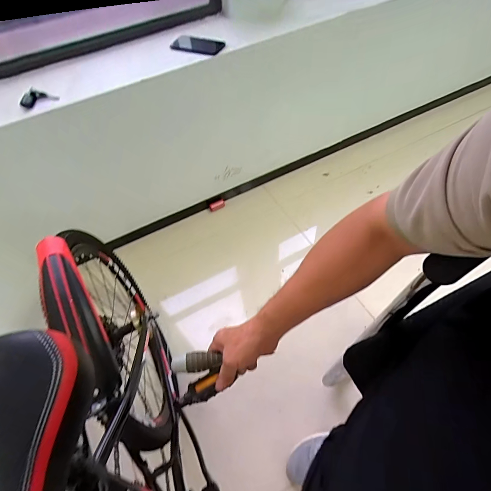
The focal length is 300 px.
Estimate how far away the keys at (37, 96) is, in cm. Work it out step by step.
Edge pixels: (21, 107), (56, 96)
Physical size ≈ 9.4 cm
Size in pixels = √((56 - 21)² + (107 - 96)²) = 37 px
Depth = focal length × physical size / size in pixels = 300 × 9.4 / 37 = 76.2 cm
